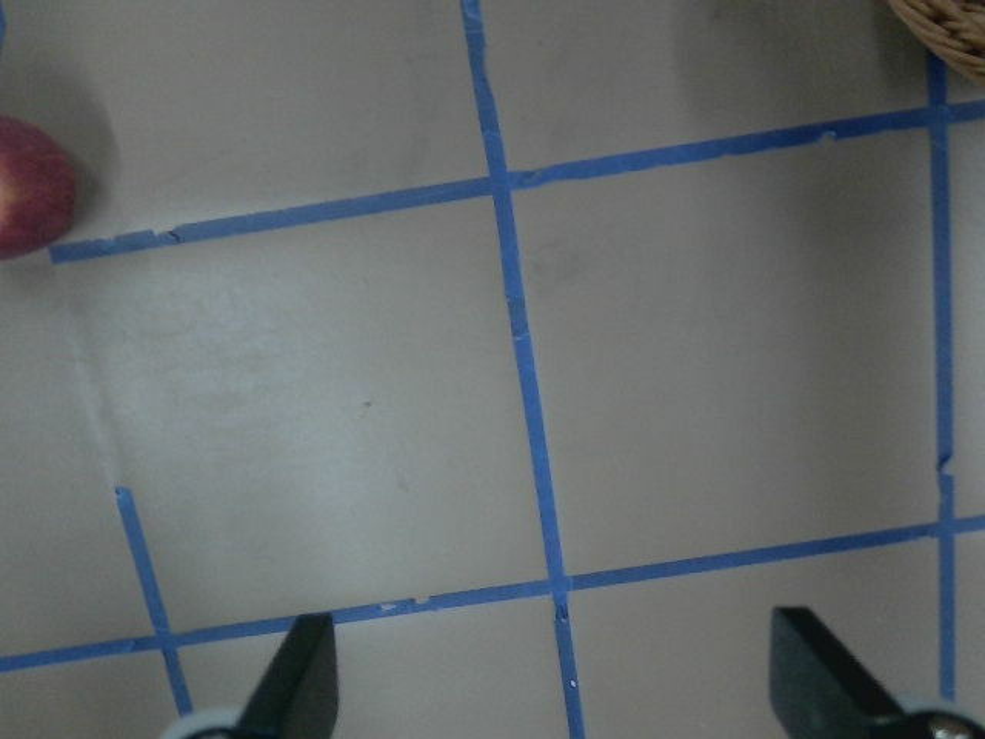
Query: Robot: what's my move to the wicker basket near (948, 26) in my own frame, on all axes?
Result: 18.2 cm to the right, 18.8 cm up and 16.7 cm forward.
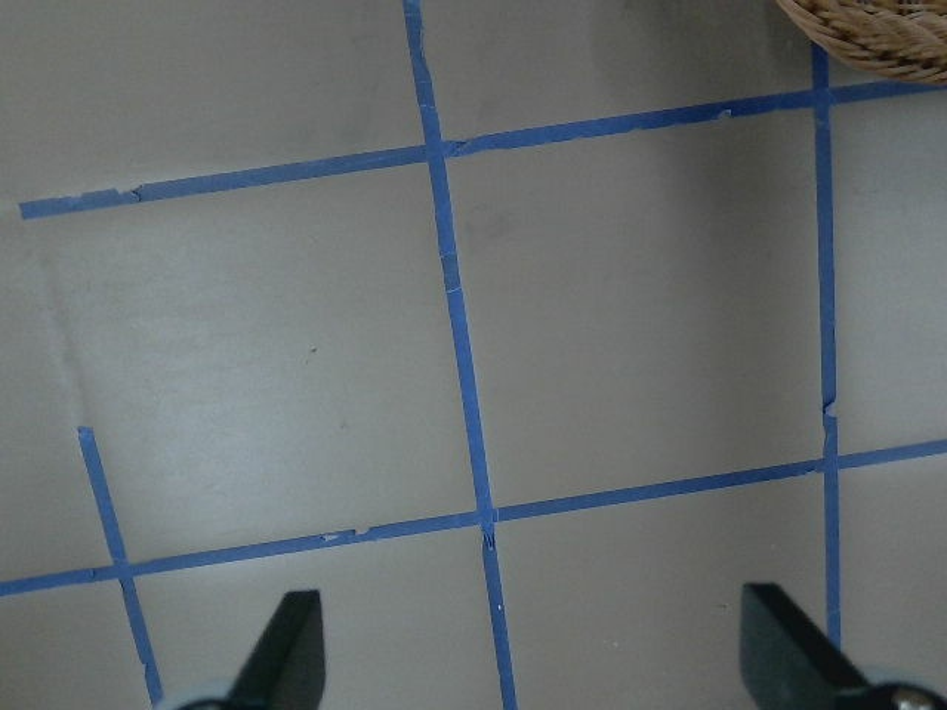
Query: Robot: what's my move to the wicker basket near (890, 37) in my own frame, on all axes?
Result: 20.2 cm to the right, 20.0 cm up and 21.9 cm forward.
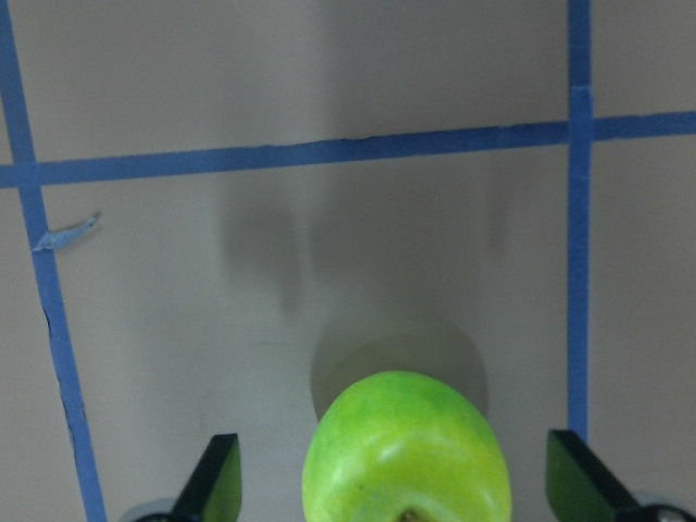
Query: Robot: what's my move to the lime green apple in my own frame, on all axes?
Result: 0.6 cm to the right, 1.4 cm down and 2.3 cm forward.
